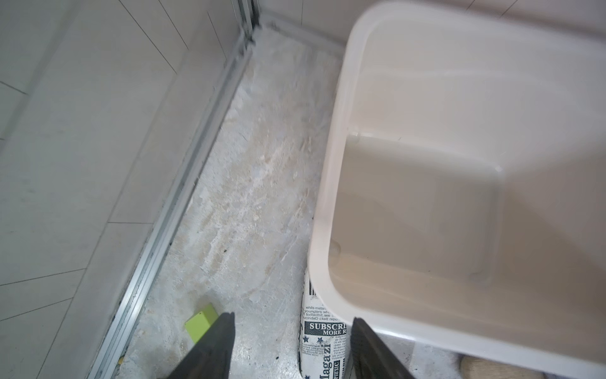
| depth reading for the spot at pixel column 370, row 144 | 32.3 centimetres |
| the small green cube located at column 200, row 322 depth estimate | 27.9 centimetres |
| depth to the spot at pixel column 140, row 196 | 30.1 centimetres |
| closer to viewer the spot at pixel column 151, row 38 vs the spot at pixel column 366, row 159 | the spot at pixel column 151, row 38 |
| estimated depth of the spot at pixel column 189, row 85 | 31.6 centimetres |
